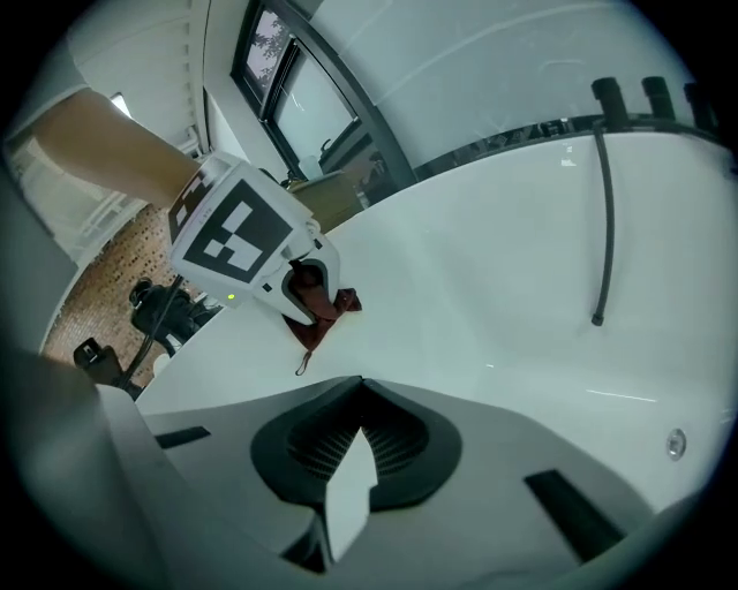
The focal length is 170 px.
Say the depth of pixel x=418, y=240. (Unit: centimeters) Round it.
34 centimeters

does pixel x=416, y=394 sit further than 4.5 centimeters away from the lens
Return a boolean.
true

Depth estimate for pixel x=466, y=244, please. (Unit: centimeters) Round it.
30 centimeters

